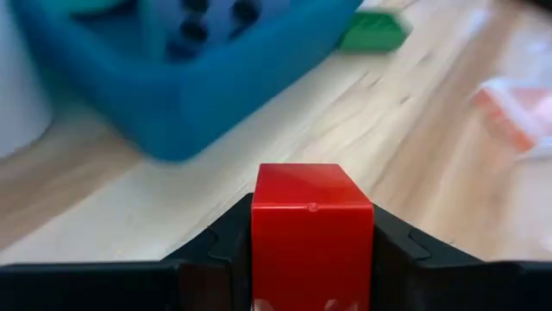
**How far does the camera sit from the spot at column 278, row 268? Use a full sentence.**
The spot at column 278, row 268 lies at roughly 7.0 centimeters from the camera.

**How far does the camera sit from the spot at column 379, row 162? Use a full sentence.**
The spot at column 379, row 162 lies at roughly 17.2 centimeters from the camera.

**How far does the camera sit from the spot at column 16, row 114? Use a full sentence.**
The spot at column 16, row 114 lies at roughly 11.7 centimeters from the camera.

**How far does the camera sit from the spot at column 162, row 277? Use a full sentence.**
The spot at column 162, row 277 lies at roughly 3.5 centimeters from the camera.

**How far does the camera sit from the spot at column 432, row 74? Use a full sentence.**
The spot at column 432, row 74 lies at roughly 24.2 centimeters from the camera.

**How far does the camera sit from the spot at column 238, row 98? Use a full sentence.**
The spot at column 238, row 98 lies at roughly 13.9 centimeters from the camera.

